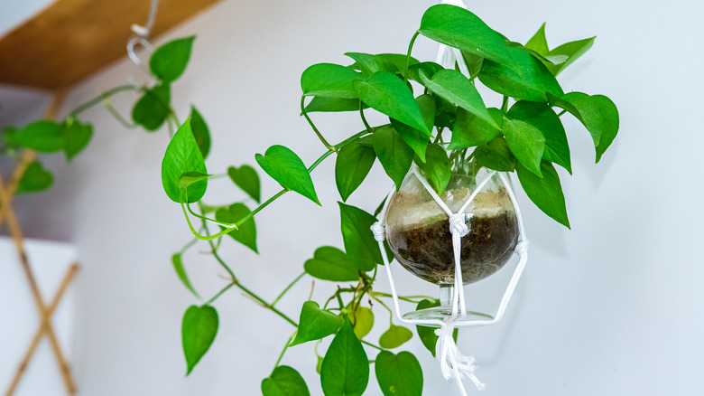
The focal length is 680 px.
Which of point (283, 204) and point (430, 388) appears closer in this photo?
point (430, 388)

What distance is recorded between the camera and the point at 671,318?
0.76 metres

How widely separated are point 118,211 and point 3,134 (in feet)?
1.81

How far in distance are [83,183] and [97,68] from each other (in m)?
0.30

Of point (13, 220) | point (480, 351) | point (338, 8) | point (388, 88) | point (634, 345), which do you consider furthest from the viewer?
point (13, 220)

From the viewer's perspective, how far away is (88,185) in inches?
68.5

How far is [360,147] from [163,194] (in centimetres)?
88

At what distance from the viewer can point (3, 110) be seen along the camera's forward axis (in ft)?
6.61

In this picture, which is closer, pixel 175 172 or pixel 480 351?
pixel 175 172

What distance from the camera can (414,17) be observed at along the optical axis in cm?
109

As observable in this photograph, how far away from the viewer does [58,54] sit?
1.63 metres

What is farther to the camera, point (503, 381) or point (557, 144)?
point (503, 381)

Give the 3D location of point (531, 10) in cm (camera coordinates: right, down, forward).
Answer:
(25, -26, 95)

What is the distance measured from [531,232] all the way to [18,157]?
1444 millimetres

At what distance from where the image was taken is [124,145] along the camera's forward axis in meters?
1.63

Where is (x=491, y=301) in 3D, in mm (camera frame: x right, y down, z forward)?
(194, 144, 942)

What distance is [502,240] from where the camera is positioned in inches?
25.5

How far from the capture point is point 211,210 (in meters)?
1.14

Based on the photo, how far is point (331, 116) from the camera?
1.19 m

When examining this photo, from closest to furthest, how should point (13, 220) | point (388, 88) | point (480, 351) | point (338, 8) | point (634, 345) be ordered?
point (388, 88), point (634, 345), point (480, 351), point (338, 8), point (13, 220)

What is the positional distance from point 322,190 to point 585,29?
510 mm

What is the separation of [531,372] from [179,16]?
1.08 m

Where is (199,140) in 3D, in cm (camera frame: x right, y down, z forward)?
(-26, -10, 117)
